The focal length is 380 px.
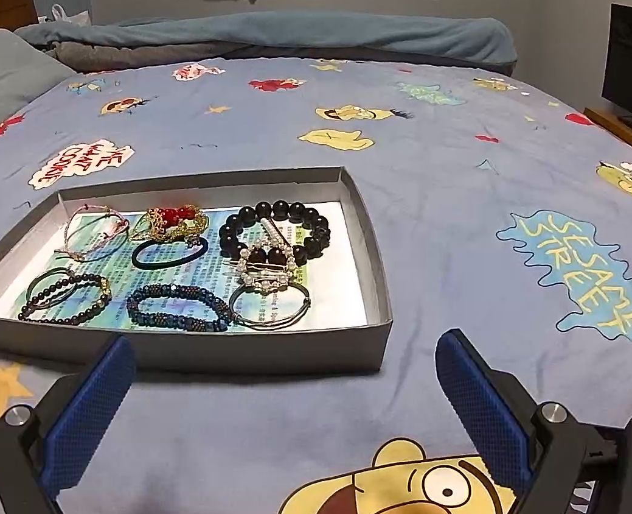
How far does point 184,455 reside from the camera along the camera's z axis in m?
0.151

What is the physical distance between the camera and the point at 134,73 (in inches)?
35.81

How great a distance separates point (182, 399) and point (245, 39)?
117.6 centimetres

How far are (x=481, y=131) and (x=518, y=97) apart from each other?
14.68 inches

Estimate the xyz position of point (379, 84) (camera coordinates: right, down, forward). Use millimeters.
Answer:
(149, -380, 768)

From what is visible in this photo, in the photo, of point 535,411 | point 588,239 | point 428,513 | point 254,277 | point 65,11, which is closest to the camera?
point 535,411

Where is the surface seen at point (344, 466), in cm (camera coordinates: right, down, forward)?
(1.5, 9.5, 15.1)

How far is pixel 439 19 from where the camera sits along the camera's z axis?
105.4 centimetres

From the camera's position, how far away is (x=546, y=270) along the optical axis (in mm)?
258

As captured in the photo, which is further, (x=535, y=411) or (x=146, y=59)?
(x=146, y=59)

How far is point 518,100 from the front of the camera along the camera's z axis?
0.729 meters

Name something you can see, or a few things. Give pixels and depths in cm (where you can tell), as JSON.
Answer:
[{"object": "big black bead bracelet", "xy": [274, 228]}, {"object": "folded blanket", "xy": [286, 38], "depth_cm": 106.0}, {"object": "shallow grey tray", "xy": [177, 350], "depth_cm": 17.2}, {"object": "black hair band", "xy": [171, 254]}]

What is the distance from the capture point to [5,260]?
0.238m

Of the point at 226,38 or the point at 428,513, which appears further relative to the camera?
the point at 226,38

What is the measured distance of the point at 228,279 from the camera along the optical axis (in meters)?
0.254

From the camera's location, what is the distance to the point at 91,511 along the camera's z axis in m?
0.124

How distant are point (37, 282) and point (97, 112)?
0.574m

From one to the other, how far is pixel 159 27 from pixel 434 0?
1.743 metres
